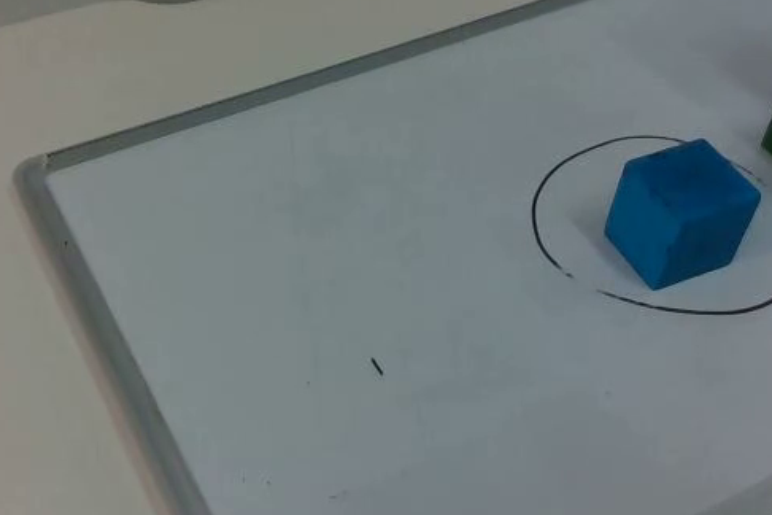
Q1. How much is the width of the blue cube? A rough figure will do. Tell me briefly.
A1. I'd say 8 centimetres.

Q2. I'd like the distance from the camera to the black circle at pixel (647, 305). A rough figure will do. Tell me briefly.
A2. It's about 51 centimetres away.

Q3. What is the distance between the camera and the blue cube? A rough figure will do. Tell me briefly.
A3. The camera is 48 centimetres from the blue cube.

